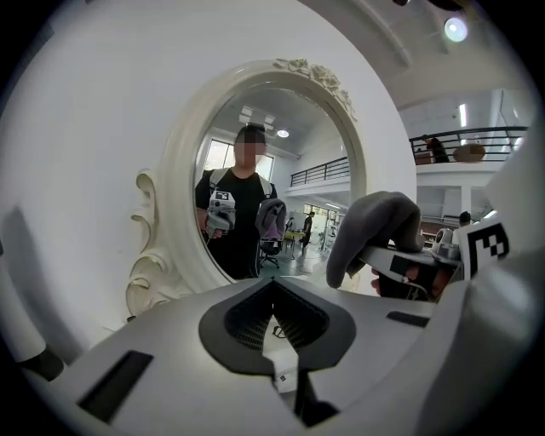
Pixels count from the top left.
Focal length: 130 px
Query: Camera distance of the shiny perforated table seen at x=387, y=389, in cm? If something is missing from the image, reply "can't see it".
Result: can't see it
